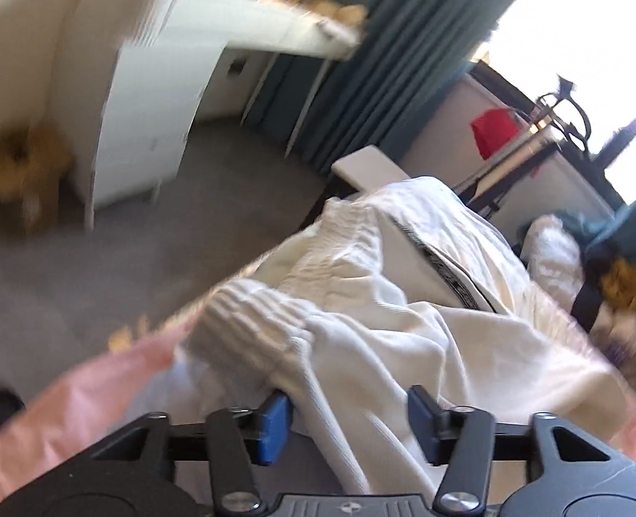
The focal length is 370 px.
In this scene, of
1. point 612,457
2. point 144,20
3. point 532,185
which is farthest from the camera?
point 532,185

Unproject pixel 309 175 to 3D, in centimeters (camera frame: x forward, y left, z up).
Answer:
(212.6, 5.1, 47.8)

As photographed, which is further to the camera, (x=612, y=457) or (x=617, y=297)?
(x=617, y=297)

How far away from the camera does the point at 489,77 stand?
1.586m

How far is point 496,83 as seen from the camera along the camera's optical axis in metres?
1.574

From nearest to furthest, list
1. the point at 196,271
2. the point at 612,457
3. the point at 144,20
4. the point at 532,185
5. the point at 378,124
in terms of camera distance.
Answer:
1. the point at 612,457
2. the point at 144,20
3. the point at 196,271
4. the point at 532,185
5. the point at 378,124

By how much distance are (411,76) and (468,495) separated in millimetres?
1916

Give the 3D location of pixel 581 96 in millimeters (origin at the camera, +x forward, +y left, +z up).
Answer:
(1451, -1308, 885)

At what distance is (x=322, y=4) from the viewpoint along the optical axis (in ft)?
5.039

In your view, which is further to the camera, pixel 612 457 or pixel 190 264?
pixel 190 264

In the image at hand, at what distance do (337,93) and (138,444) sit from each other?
2.054 metres

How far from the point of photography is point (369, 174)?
4.584 feet

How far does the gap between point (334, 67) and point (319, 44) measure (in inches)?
17.53

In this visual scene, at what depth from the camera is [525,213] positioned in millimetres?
1650

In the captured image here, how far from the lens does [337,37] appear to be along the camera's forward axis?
142.7 cm

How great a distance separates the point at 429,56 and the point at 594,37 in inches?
35.70

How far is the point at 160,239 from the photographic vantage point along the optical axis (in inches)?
52.27

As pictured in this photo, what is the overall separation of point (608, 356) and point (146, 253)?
5.906 ft

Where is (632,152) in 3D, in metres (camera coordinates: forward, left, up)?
(1.373, -1.575, 0.616)

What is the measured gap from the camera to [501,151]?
1385 mm

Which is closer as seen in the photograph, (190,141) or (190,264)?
(190,264)

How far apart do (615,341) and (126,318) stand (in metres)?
1.762

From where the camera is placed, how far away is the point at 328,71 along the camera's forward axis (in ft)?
5.952
